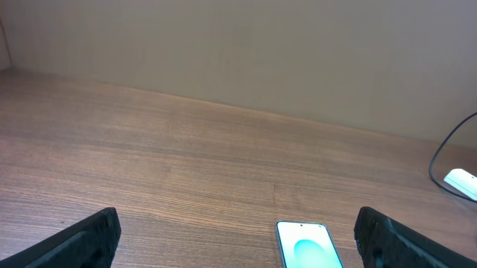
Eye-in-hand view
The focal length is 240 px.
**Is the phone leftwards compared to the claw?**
No.

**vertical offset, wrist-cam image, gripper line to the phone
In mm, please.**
Down: 181 millimeters.

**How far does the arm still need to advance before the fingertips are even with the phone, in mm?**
Approx. 140 millimeters.

